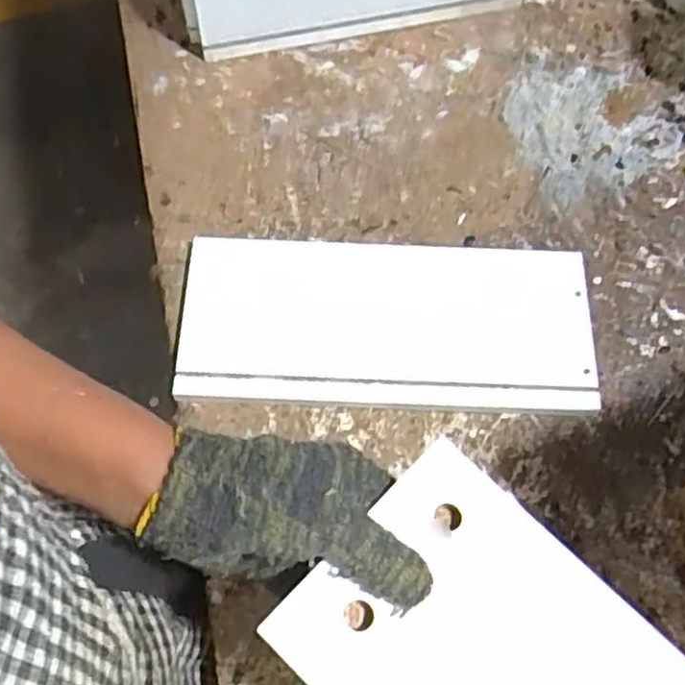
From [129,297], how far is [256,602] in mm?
1174

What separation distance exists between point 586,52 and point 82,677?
602 millimetres

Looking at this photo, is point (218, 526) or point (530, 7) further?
point (530, 7)

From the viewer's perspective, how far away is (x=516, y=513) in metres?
0.359

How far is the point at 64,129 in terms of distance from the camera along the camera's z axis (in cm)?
150.0

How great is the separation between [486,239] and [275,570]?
31.3cm

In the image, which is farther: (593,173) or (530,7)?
(530,7)

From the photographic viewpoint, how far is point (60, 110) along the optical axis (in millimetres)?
1498

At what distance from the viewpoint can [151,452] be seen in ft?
1.063

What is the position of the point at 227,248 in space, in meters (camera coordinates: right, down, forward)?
(-0.087, -0.071, 0.553)

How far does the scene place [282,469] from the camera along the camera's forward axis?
0.325 metres

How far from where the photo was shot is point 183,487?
0.315 metres

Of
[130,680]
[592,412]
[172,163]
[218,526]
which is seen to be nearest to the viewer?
[218,526]

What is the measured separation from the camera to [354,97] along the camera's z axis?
2.039 feet

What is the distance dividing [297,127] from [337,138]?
0.035m

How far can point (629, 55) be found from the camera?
617 millimetres

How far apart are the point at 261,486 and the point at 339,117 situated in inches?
15.28

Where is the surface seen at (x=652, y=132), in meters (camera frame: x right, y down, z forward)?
(0.247, -0.167, 0.590)

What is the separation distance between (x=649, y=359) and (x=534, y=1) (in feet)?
1.103

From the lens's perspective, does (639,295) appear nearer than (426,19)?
Yes

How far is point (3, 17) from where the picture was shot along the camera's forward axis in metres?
1.583

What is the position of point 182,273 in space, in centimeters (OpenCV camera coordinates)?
(-12.3, -5.2, 55.6)

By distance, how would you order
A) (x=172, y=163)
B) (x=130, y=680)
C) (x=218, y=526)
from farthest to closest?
1. (x=172, y=163)
2. (x=130, y=680)
3. (x=218, y=526)
